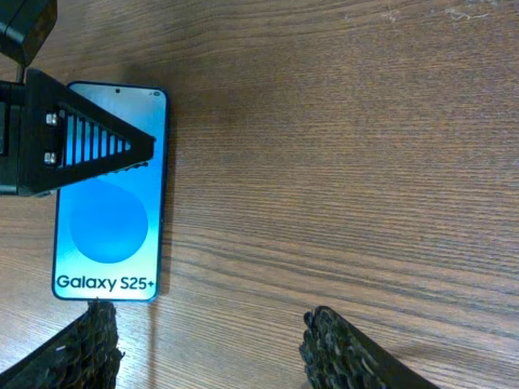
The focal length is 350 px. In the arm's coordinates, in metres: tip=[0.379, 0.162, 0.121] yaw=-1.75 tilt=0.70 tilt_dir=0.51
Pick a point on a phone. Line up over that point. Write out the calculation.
Phone: pixel (109, 206)
Spot straight below the gripper: (319, 269)
Gap right in the picture ≈ -0.146 m
Gap up in the picture ≈ 0.040 m
Picture right, in the arm's axes = (cos(yaw), sin(yaw)) = (cos(-1.75), sin(-1.75)) = (-0.178, -0.984)
Picture up, in the arm's axes = (-sin(yaw), cos(yaw)) = (0.984, -0.178)
Move = gap right × picture right + gap up × picture up = -0.146 × (-0.178, -0.984) + 0.040 × (0.984, -0.178) = (0.065, 0.137) m
New position = tip + move = (0.379, 0.162) + (0.065, 0.137) = (0.444, 0.299) m
Distance to move = √(0.065² + 0.137²) = 0.152 m
Lined up to begin with (within 0.02 m)? 0.152 ≥ 0.02, so no
